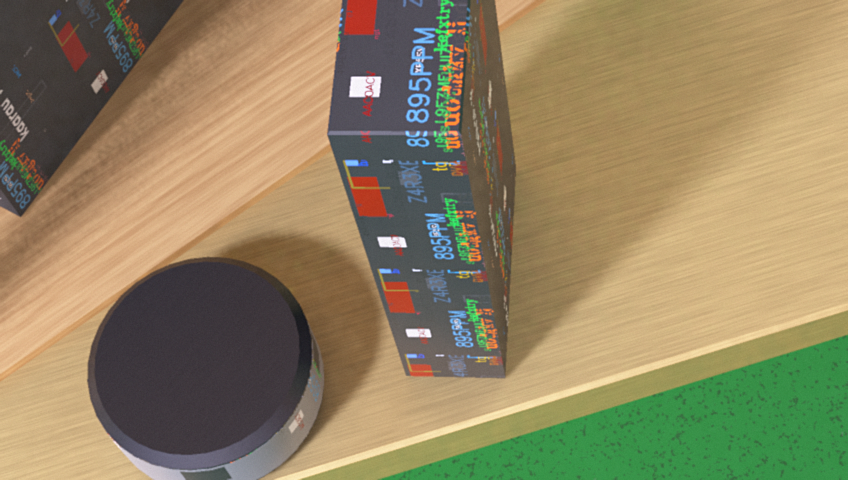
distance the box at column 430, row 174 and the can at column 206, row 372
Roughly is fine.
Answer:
Approx. 16 centimeters.
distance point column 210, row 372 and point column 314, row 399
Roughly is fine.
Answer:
Approx. 4 centimeters.
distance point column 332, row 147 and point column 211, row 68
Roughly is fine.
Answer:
Approx. 24 centimeters.
